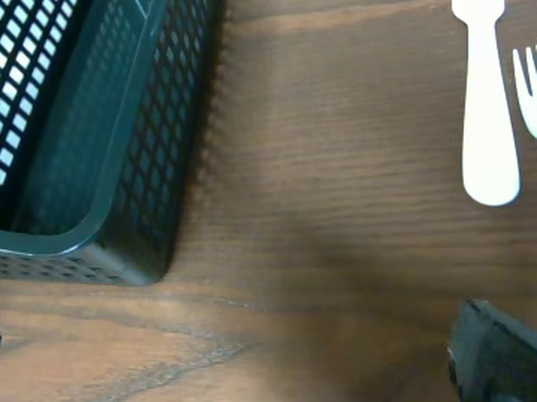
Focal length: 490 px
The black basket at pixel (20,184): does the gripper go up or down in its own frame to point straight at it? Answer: down
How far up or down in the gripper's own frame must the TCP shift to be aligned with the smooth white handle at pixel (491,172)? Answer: 26 mm down
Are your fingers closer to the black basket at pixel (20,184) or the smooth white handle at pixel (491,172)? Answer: smooth white handle
